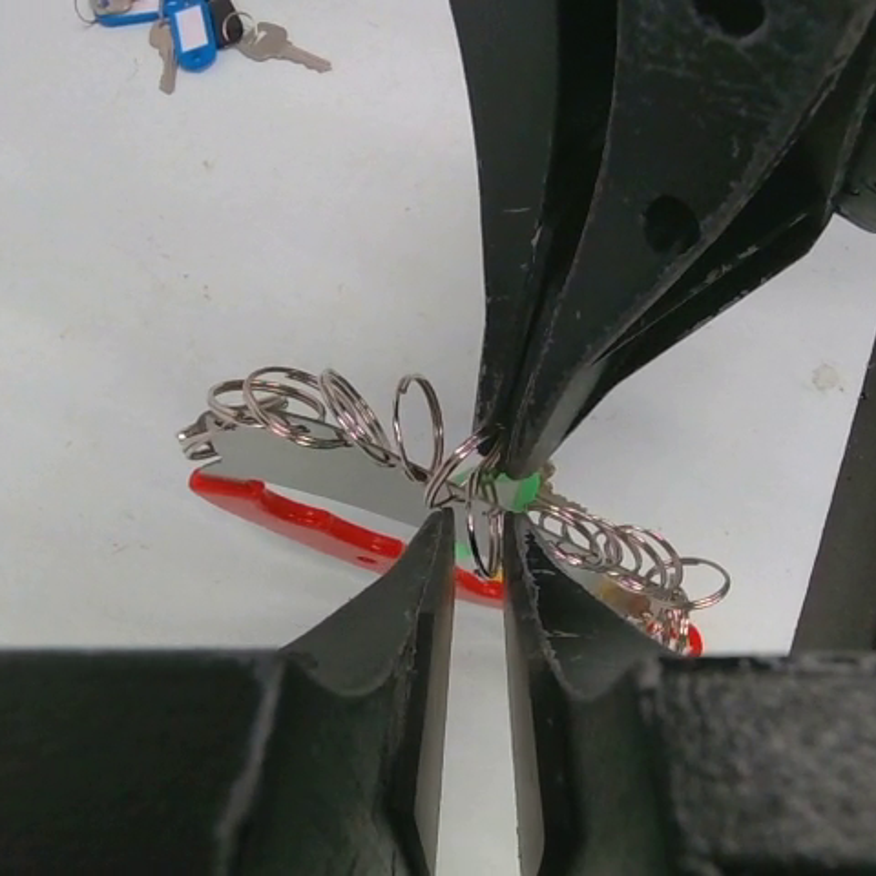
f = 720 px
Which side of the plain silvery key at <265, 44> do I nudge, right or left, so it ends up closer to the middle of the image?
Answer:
left
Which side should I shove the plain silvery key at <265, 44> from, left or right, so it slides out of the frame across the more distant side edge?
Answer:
left
